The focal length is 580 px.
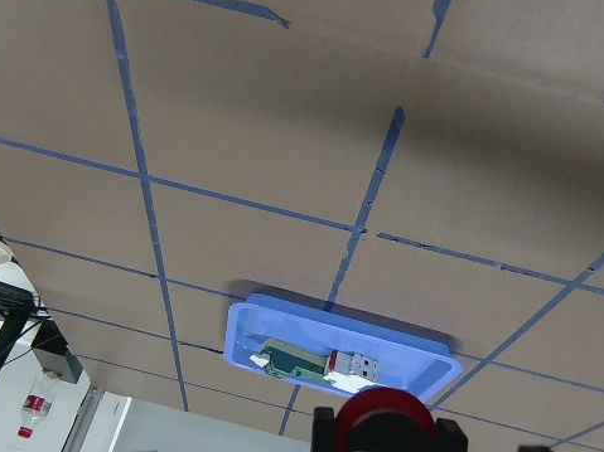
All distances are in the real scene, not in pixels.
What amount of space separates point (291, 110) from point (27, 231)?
485 millimetres

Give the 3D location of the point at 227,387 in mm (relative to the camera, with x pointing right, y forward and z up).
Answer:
(-154, 1192, -334)

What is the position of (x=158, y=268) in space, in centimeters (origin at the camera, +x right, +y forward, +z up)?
(-20.1, 81.3, -6.0)

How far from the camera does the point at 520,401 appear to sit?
923 millimetres

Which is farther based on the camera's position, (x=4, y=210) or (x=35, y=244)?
(x=35, y=244)

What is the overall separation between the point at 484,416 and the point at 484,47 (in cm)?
77.5

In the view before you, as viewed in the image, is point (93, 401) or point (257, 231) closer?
point (257, 231)

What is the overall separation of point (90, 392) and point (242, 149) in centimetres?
112.1

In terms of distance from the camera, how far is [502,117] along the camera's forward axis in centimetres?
46.4

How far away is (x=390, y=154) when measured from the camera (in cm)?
52.5

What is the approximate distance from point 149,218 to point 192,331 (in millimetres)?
333

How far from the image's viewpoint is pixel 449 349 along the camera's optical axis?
0.822m

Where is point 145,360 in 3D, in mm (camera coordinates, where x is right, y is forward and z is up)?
(-315, 1163, -272)

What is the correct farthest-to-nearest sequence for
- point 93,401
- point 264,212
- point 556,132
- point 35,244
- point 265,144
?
point 93,401
point 35,244
point 264,212
point 265,144
point 556,132

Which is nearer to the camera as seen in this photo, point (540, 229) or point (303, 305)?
point (540, 229)

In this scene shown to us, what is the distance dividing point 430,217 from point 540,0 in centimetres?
24.9

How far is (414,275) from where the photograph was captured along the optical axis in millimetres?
682

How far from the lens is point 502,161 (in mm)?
503

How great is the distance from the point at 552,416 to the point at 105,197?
2.537ft

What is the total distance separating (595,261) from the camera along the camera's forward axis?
58.7cm

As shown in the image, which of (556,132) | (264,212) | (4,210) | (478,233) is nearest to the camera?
(556,132)

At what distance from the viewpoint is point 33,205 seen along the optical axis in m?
0.739

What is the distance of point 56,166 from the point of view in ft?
2.143
